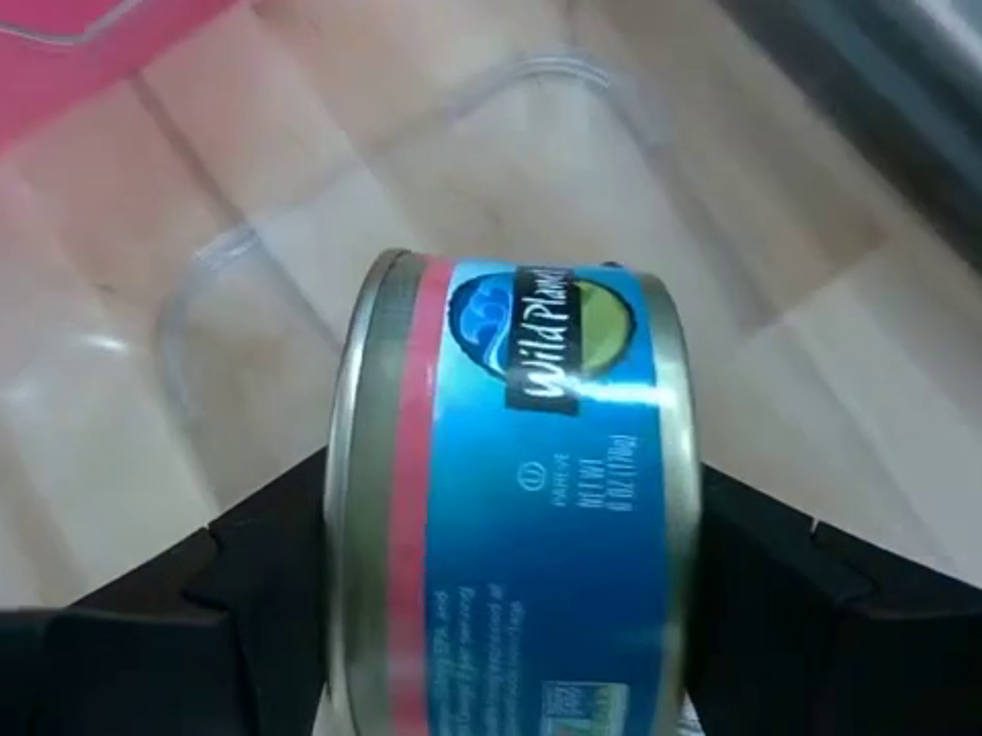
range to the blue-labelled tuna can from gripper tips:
0.032 meters
